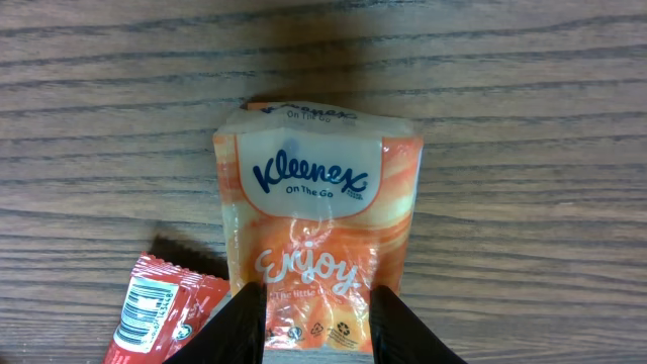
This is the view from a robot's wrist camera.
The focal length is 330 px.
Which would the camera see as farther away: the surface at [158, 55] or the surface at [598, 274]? surface at [598, 274]
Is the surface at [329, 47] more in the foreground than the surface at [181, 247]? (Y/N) Y.
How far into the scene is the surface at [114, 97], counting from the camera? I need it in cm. 9.7
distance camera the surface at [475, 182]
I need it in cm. 11.1
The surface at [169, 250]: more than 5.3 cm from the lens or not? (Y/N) Y.
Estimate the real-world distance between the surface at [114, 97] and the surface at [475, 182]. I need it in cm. 11.8
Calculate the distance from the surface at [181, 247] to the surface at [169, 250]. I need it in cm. 0.5
